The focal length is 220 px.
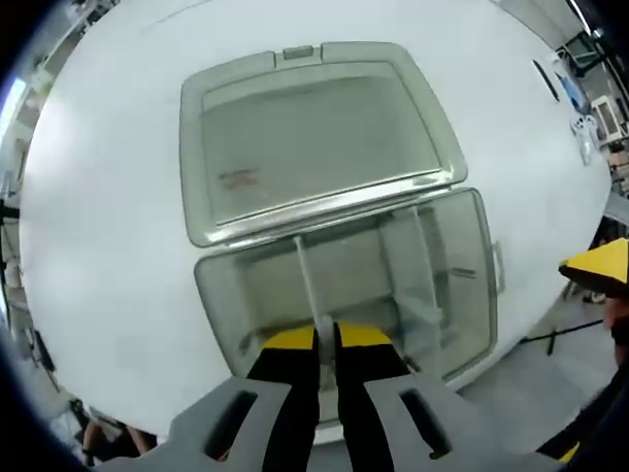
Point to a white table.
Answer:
(96, 247)

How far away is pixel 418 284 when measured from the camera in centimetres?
10.5

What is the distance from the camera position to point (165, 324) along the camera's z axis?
136 mm

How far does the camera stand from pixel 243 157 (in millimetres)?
115

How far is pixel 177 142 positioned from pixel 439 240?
0.219 m

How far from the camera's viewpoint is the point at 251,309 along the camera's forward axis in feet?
0.455

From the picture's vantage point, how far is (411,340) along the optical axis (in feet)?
0.465

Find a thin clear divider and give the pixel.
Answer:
(304, 278)

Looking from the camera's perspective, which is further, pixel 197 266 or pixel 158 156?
pixel 158 156

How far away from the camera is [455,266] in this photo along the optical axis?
0.459ft

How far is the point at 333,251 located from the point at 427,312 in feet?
0.232

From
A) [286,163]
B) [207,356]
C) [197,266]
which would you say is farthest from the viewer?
[207,356]

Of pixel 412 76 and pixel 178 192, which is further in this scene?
pixel 178 192

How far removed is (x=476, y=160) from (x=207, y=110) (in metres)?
0.222

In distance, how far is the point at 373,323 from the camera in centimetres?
14.2

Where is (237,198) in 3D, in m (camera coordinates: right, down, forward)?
(-0.042, -0.020, 0.112)

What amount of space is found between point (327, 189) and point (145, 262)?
0.152 metres

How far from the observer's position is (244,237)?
10.4cm

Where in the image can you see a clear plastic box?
(231,319)

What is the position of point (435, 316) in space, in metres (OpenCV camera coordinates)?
(0.061, 0.042, 0.094)
